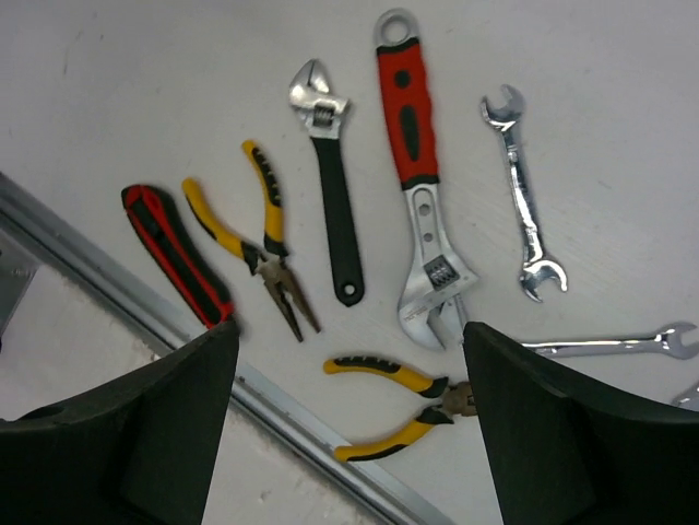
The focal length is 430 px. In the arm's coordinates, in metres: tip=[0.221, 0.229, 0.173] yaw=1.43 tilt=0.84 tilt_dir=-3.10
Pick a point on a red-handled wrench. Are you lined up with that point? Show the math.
Red-handled wrench: pixel (430, 306)
Going straight down, the gripper lands at: (398, 291)
Offset right in the image ≈ 0.025 m
Offset up in the image ≈ -0.010 m
Image right, in the arm's axes = (cos(yaw), sin(yaw)) = (cos(1.43), sin(1.43)) = (0.140, 0.990)
Image up, in the arm's axes = (-sin(yaw), cos(yaw)) = (-0.990, 0.140)
Move = offset right × image right + offset up × image up = 0.025 × (0.140, 0.990) + (-0.010) × (-0.990, 0.140) = (0.013, 0.023) m
New position = tip + move = (0.221, 0.229) + (0.013, 0.023) = (0.234, 0.252) m
Length of the move = √(0.013² + 0.023²) = 0.026 m
Lined up (within 0.02 m)? 0.026 ≥ 0.02, so no
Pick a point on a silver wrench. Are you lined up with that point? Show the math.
Silver wrench: pixel (542, 267)
Going straight down, the gripper lands at: (398, 291)
Offset right in the image ≈ 0.104 m
Offset up in the image ≈ 0.019 m
Image right, in the arm's axes = (cos(yaw), sin(yaw)) = (cos(1.43), sin(1.43)) = (0.140, 0.990)
Image up, in the arm's axes = (-sin(yaw), cos(yaw)) = (-0.990, 0.140)
Move = offset right × image right + offset up × image up = 0.104 × (0.140, 0.990) + 0.019 × (-0.990, 0.140) = (-0.004, 0.106) m
New position = tip + move = (0.221, 0.229) + (-0.004, 0.106) = (0.217, 0.335) m
Length of the move = √((-0.004)² + 0.106²) = 0.106 m
Lined up (within 0.02 m)? 0.106 ≥ 0.02, so no
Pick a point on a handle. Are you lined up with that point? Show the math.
Handle: pixel (151, 210)
Going straight down, the gripper lands at: (398, 291)
Offset right in the image ≈ -0.199 m
Offset up in the image ≈ 0.066 m
Image right, in the arm's axes = (cos(yaw), sin(yaw)) = (cos(1.43), sin(1.43)) = (0.140, 0.990)
Image up, in the arm's axes = (-sin(yaw), cos(yaw)) = (-0.990, 0.140)
Move = offset right × image right + offset up × image up = -0.199 × (0.140, 0.990) + 0.066 × (-0.990, 0.140) = (-0.093, -0.188) m
New position = tip + move = (0.221, 0.229) + (-0.093, -0.188) = (0.128, 0.041) m
Length of the move = √((-0.093)² + (-0.188)²) = 0.210 m
Lined up (within 0.02 m)? 0.210 ≥ 0.02, so no
